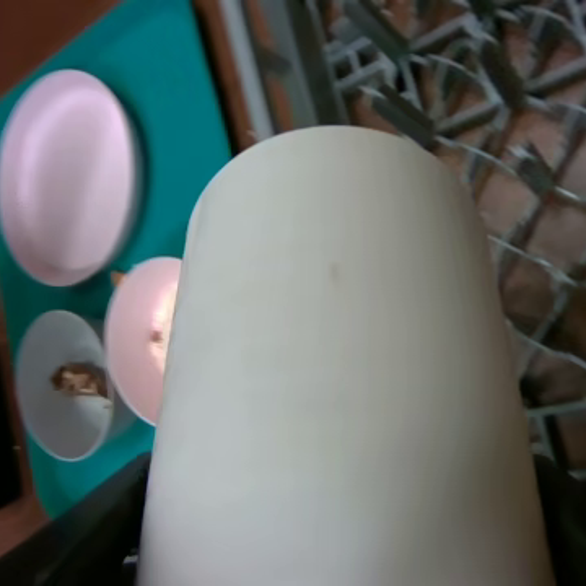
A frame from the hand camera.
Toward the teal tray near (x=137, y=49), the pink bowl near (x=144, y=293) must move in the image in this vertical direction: up.
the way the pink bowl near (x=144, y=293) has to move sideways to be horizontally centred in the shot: right.
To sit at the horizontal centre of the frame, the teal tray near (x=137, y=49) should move right.
